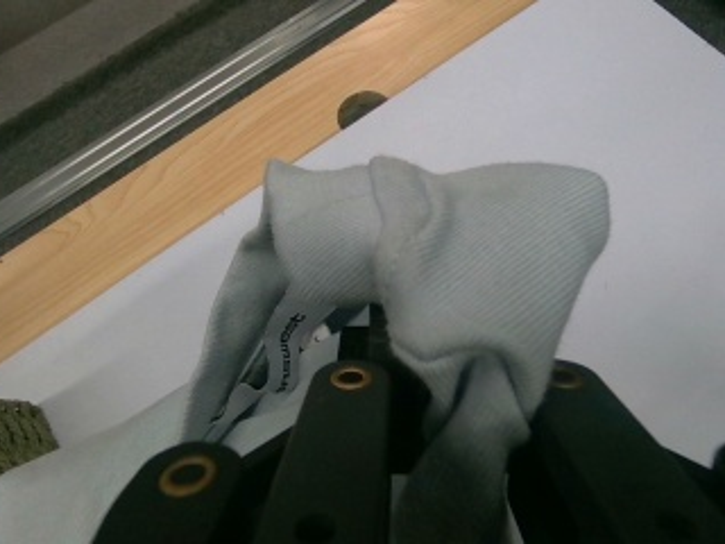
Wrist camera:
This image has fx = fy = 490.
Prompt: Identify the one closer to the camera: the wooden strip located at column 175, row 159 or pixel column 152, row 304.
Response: Pixel column 152, row 304.

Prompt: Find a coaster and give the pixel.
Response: Coaster not found.

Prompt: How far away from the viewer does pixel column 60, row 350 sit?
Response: 14.2 in.

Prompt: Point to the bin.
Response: Not in this picture.

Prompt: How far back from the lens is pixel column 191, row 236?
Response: 14.9 in.

